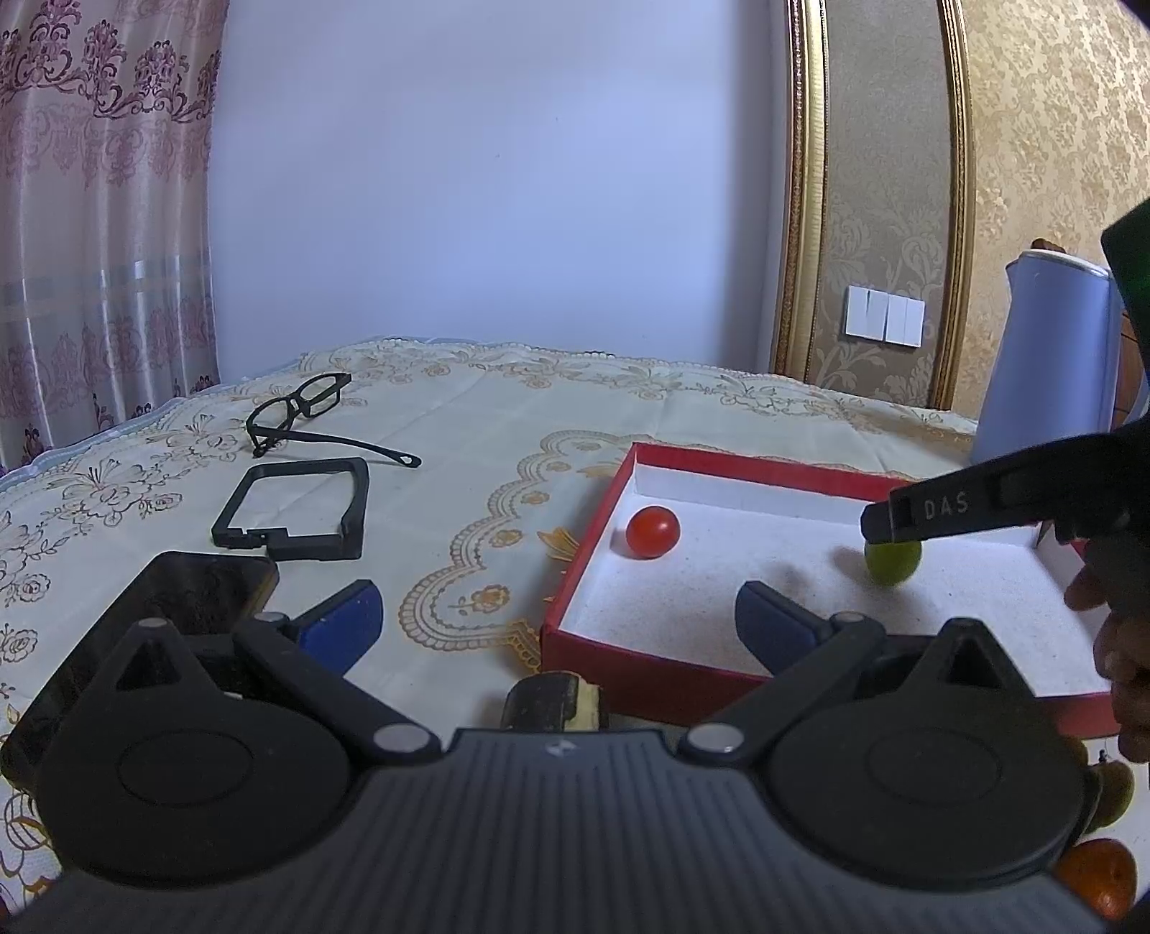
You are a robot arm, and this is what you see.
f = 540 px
true distance the red-walled white-floored box at column 648, row 630 to the dark phone at column 205, row 595: 20 centimetres
the small red tomato at column 652, row 530 width across: 3 centimetres
the small red tomato at column 652, row 530 vs the dark phone at column 205, row 595 nearer camera: the dark phone
